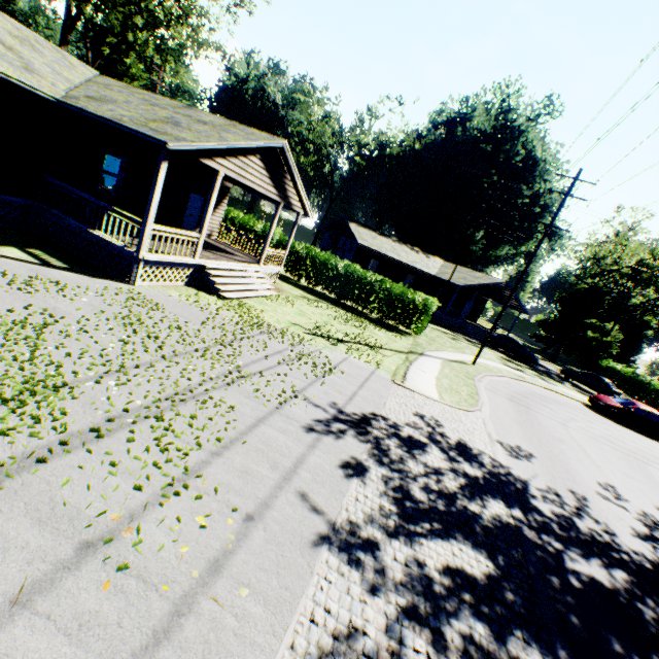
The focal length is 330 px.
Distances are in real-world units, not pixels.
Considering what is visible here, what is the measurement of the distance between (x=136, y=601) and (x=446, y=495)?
5455 mm

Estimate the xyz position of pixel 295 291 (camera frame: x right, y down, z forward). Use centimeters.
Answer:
(-215, -234, 2050)

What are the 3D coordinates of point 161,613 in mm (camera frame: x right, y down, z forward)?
(-1608, 2709, 3146)

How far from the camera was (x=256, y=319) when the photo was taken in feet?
41.0

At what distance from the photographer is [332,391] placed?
9180 mm

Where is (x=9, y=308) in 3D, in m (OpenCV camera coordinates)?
(-6.66, -0.44, 6.86)

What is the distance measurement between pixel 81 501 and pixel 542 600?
664 cm

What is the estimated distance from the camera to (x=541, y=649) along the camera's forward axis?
4305 mm

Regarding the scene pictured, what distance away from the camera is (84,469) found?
4.20 m

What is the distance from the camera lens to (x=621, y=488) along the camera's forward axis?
428 inches

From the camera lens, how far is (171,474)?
15.2ft

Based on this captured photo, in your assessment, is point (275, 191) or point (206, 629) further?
point (275, 191)

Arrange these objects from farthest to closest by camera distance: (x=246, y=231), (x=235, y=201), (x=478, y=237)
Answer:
(x=235, y=201)
(x=478, y=237)
(x=246, y=231)

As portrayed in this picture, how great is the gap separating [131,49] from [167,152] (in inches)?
1638

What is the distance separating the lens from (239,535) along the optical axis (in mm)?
4176

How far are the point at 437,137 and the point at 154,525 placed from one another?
70989 millimetres

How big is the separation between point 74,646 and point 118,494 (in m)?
1.54

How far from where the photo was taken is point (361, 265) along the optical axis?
34562 mm

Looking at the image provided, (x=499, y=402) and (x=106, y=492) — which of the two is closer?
(x=106, y=492)

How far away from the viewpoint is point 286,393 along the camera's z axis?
8.07 metres

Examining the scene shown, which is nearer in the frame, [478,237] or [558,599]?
[558,599]

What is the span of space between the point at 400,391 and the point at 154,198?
9.92m

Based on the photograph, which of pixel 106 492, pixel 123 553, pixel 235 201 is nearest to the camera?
pixel 123 553
